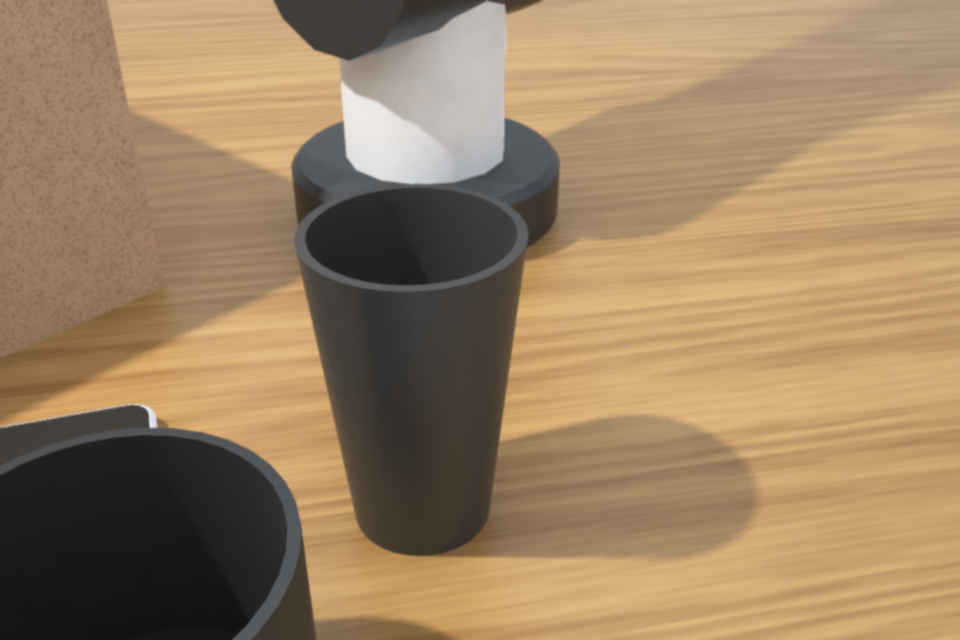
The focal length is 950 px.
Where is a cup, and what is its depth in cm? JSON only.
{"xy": [415, 351], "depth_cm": 25.2}
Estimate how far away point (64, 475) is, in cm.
23.6
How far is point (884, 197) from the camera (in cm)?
53.1
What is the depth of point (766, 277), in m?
0.455
